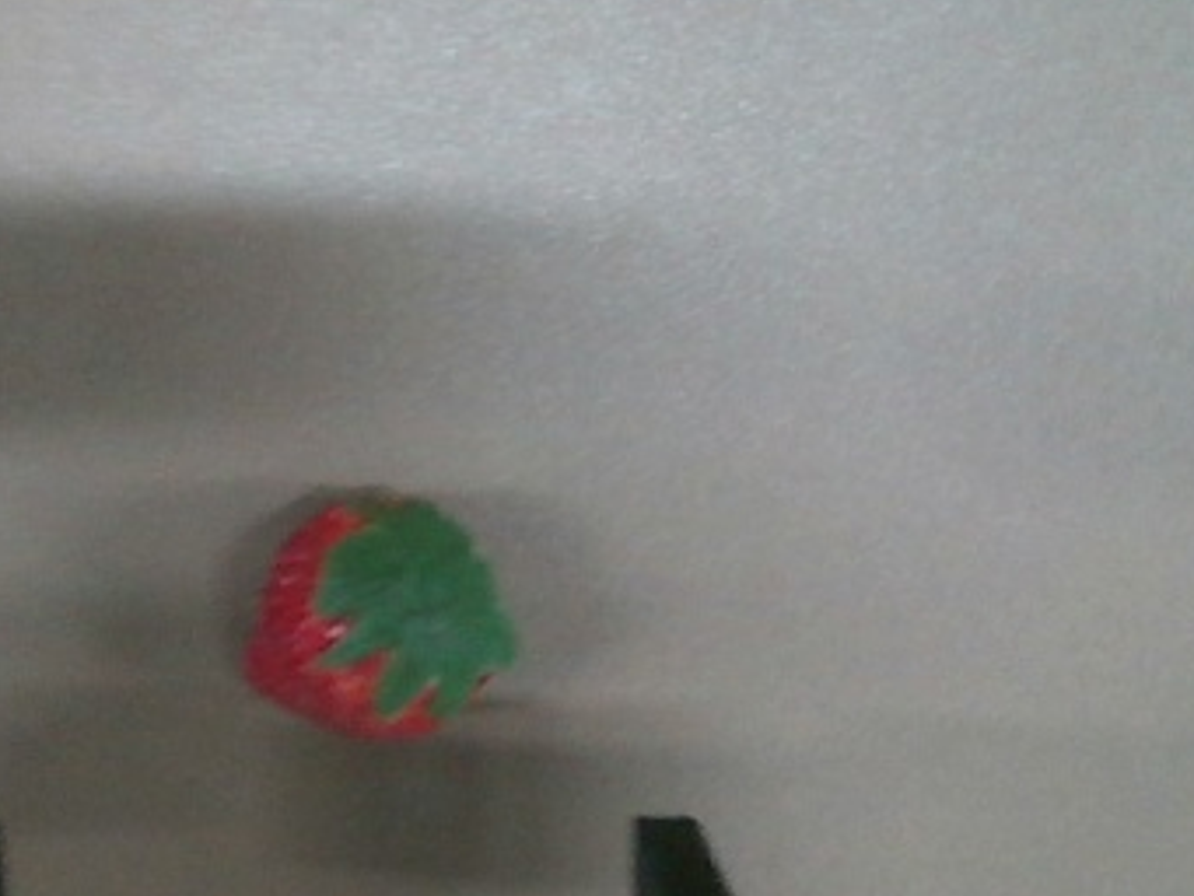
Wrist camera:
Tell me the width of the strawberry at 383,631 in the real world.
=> 3 cm
